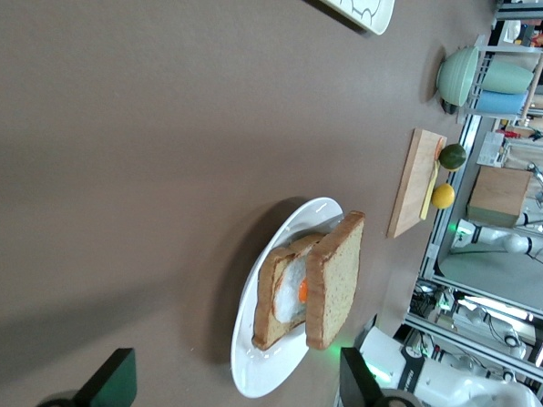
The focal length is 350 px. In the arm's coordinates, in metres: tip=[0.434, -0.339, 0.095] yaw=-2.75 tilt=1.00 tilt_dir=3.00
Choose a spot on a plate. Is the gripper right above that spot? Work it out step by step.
Plate: pixel (259, 371)
Going straight down, the gripper lands at: (114, 278)
Offset right in the image ~ 0.113 m
Offset up in the image ~ -0.194 m
Image right, in the arm's axes = (cos(yaw), sin(yaw)) = (cos(-2.75), sin(-2.75)) = (-0.924, -0.382)
Image up, in the arm's axes = (-sin(yaw), cos(yaw)) = (0.382, -0.924)
Move = offset right * image right + offset up * image up = 0.113 * (-0.924, -0.382) + (-0.194) * (0.382, -0.924) = (-0.179, 0.136) m
Target = tip + move = (0.434, -0.339) + (-0.179, 0.136) = (0.255, -0.203) m
Length of the move = sqrt((-0.179)**2 + 0.136**2) = 0.225 m
Lined up (within 0.02 m)? 0.225 >= 0.02, so no
